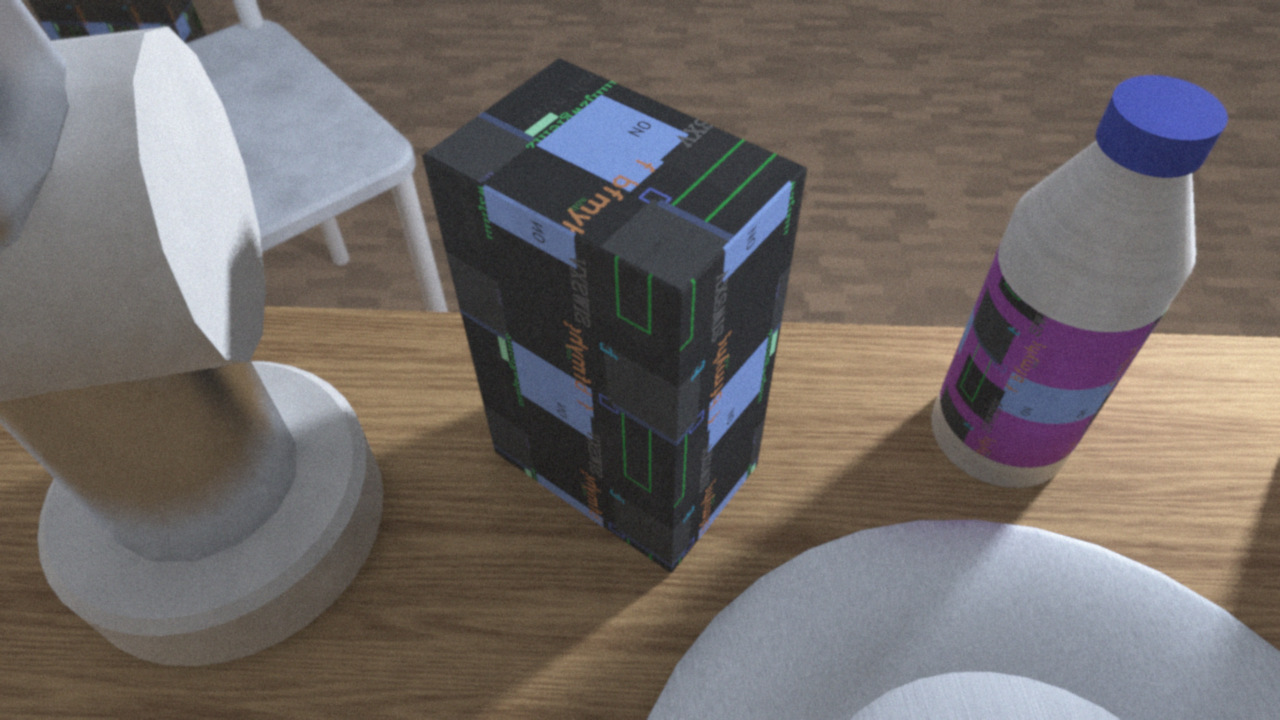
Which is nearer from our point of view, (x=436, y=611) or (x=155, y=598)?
(x=155, y=598)

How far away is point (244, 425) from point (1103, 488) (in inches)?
12.58

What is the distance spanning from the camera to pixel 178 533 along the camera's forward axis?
0.961 ft

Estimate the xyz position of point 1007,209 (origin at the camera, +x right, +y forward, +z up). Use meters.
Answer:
(0.682, 1.686, 0.279)

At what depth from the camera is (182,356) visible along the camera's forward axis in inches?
8.79

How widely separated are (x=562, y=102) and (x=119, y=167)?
4.73 inches

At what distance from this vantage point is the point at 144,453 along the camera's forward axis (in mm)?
262

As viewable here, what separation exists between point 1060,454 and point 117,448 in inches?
12.61

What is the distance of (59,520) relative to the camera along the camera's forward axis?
1.041 ft

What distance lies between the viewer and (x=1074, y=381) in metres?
0.307

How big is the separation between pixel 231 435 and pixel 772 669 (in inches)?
7.52

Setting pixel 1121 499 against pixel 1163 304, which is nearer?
pixel 1163 304

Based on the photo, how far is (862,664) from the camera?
0.310 meters

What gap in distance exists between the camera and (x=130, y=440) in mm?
256

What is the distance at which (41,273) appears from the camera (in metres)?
0.197

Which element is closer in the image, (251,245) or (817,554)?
(251,245)

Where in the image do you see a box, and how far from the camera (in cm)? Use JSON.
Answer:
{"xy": [619, 296], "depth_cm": 23.8}

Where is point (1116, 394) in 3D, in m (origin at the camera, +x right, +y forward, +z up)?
(0.204, 0.390, -0.015)
